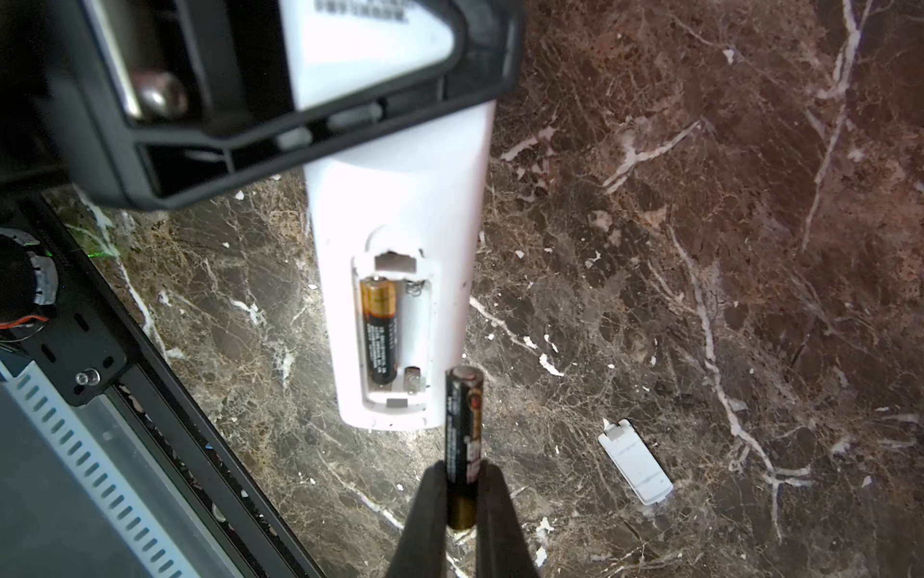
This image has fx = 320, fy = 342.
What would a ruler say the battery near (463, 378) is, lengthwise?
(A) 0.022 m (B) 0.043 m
B
